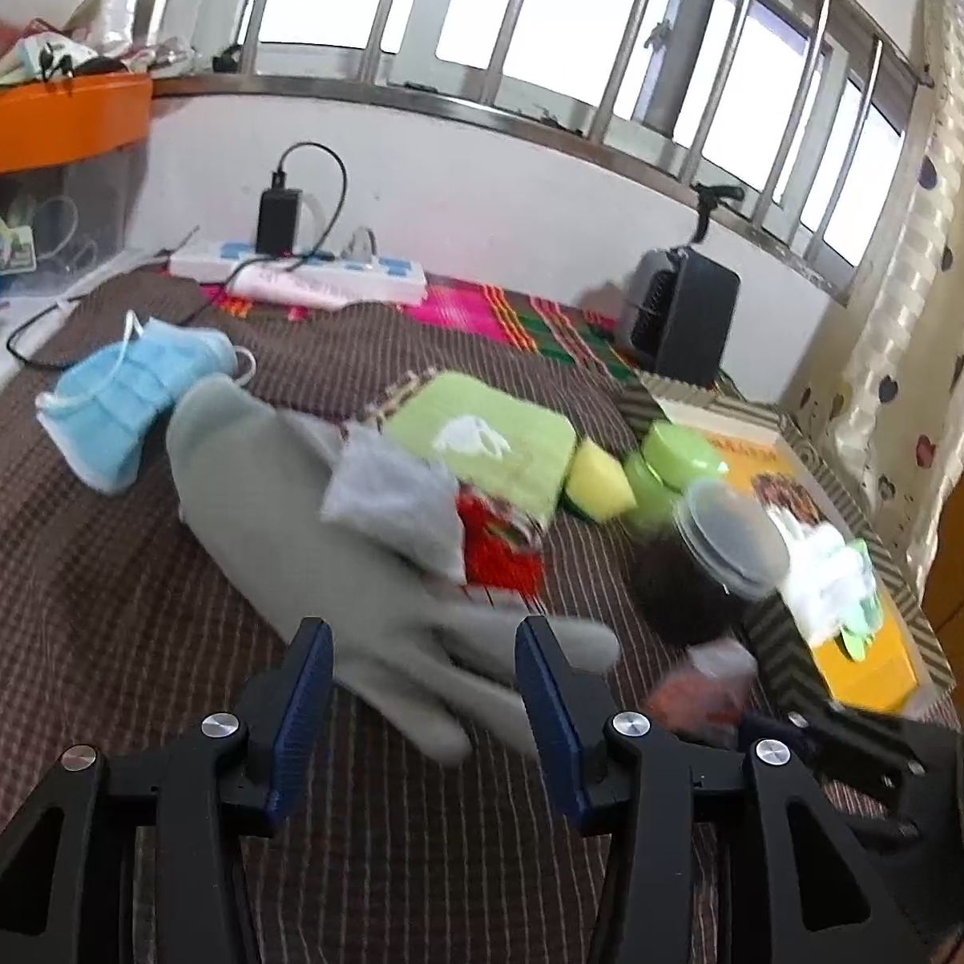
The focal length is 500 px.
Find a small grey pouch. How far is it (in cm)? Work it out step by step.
Position in the image: (395, 510)
Edges: (332, 467), (462, 530)
Span in the image = sqrt((462 - 332)**2 + (530 - 467)**2) = 144 px
True span ~ 4.8 cm
Distance from the camera = focal length * true span / span in the image = 500 * 4.8 / 144 = 16.7 cm
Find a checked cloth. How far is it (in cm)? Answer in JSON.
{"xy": [22, 615], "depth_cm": 14.9}
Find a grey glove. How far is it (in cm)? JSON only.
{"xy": [295, 518], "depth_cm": 16.6}
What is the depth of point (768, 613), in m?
0.215
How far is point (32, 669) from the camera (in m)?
0.136
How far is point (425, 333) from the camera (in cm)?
37.9
